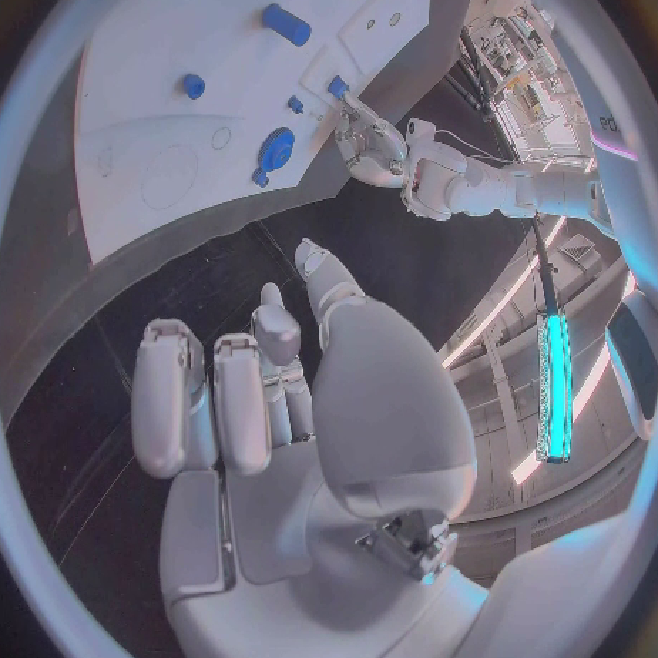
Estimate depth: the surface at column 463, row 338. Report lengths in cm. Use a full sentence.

The surface at column 463, row 338 appears at a camera distance of 240.0 centimetres.

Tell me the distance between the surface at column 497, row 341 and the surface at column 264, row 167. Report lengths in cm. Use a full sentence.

A string stretched from the surface at column 497, row 341 to the surface at column 264, row 167 would measure 329.8 centimetres.

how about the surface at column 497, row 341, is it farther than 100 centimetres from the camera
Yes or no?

yes

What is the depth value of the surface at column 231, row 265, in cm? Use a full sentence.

From where the picture was taken, the surface at column 231, row 265 is about 85.8 centimetres away.

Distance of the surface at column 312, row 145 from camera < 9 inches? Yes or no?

no

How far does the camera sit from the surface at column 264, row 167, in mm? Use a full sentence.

Measured from the camera, the surface at column 264, row 167 is 222 millimetres away.

